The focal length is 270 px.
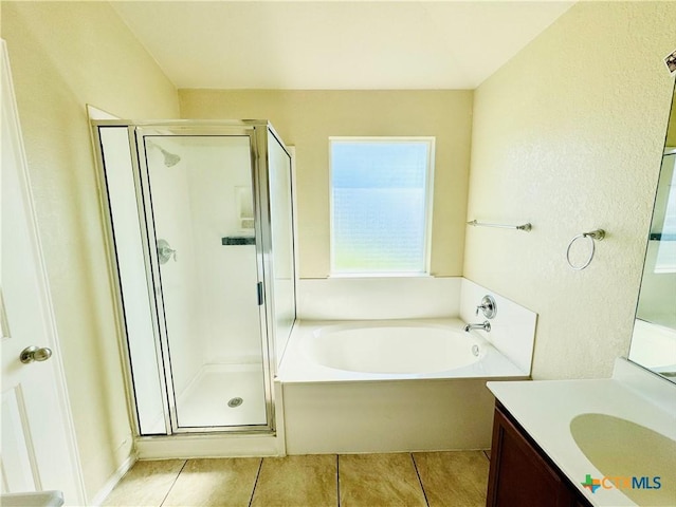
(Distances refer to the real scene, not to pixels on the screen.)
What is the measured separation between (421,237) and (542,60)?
4.44 feet

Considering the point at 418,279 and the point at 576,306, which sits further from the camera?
the point at 418,279

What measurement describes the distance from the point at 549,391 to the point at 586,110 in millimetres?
1197

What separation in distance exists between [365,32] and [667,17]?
1296mm

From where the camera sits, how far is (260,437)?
164cm

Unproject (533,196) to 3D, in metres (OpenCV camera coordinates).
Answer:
(1.10, -0.32, 1.52)

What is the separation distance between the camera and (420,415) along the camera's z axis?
1.64 metres

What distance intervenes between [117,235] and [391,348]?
6.84 ft

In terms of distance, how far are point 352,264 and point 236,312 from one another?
1102mm

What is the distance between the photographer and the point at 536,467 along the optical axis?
2.73ft

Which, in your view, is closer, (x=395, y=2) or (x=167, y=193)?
(x=395, y=2)

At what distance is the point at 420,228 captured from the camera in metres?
2.39

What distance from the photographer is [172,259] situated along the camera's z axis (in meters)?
1.93

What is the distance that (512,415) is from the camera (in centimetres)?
94

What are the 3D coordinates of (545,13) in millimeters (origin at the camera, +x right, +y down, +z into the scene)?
(1029, -1195, 1343)

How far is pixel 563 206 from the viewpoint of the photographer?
1321 mm

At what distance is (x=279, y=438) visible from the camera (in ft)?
5.33

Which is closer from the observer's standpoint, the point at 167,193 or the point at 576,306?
the point at 576,306

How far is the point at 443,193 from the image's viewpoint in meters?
2.28

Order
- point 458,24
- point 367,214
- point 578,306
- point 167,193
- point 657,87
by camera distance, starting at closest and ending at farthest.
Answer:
point 657,87
point 578,306
point 458,24
point 167,193
point 367,214

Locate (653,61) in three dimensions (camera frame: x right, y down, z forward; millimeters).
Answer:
(1092, -665, 936)

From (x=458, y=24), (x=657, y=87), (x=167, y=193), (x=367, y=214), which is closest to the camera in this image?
(x=657, y=87)

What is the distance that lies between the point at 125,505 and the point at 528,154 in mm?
2858
